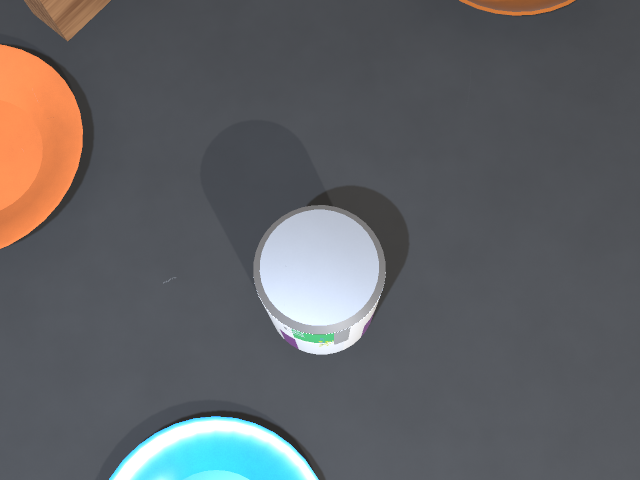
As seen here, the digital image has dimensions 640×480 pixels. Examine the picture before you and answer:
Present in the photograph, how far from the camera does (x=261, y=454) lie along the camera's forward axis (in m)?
0.444

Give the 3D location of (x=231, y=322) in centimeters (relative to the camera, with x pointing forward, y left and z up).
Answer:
(47.9, 6.2, -5.8)

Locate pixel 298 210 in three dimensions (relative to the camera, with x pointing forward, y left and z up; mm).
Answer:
(388, 12, 17)

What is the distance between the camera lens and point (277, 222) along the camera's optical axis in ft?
1.266

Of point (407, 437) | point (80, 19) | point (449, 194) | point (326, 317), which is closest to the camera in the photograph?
point (326, 317)

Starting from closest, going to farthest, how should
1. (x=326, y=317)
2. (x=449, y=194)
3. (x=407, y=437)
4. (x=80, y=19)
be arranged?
(x=326, y=317)
(x=407, y=437)
(x=449, y=194)
(x=80, y=19)

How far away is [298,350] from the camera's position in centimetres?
47.3

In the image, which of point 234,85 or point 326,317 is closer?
point 326,317

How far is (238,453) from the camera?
44.5 centimetres

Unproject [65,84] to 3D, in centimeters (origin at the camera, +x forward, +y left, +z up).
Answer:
(50.6, 18.9, 11.5)

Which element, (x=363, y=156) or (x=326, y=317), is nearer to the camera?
(x=326, y=317)

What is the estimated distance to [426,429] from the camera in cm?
45.8

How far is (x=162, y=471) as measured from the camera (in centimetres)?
44.3

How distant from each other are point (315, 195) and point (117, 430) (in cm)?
21.4

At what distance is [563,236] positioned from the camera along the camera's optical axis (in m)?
0.492

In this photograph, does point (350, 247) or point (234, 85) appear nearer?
point (350, 247)

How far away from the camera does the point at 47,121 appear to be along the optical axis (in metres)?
0.514

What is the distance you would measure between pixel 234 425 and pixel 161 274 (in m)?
0.121

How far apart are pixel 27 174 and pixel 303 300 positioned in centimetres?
26.2

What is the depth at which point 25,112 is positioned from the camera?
52.1 centimetres

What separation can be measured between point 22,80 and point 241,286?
0.232m

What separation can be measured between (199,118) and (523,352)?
0.293m
